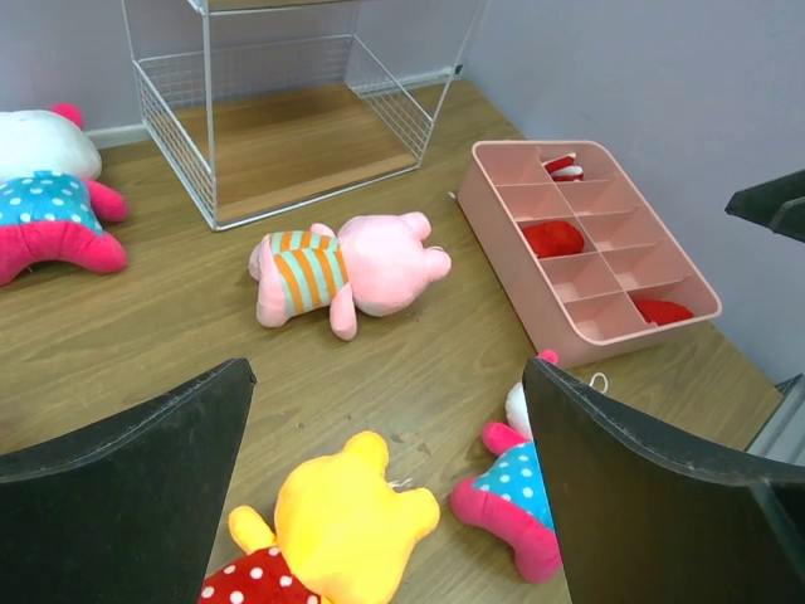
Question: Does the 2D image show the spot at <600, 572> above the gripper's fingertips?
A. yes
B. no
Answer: B

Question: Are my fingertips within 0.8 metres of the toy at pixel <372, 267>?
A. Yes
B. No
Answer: A

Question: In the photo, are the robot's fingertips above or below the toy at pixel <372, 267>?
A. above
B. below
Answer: B

